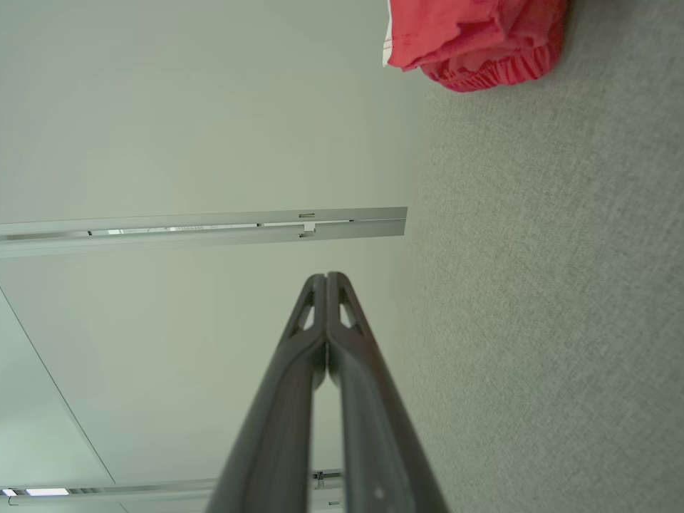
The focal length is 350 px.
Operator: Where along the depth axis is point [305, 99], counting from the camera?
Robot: Roughly 66.7 cm.
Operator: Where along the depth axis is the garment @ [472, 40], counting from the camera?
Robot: Roughly 14.4 cm.
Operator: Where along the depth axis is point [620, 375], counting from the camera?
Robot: Roughly 14.9 cm.
